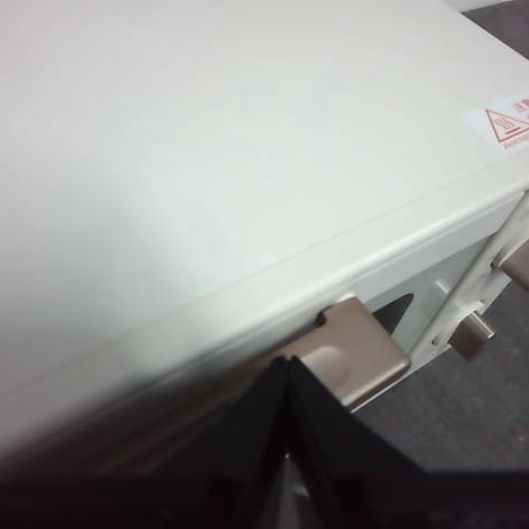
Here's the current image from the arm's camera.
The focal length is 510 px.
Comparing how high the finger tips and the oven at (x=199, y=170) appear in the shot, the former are lower.
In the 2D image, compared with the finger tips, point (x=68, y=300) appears higher.
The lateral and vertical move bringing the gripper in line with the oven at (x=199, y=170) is 2.6 cm left and 4.7 cm up.
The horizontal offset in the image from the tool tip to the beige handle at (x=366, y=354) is 2.0 cm right.
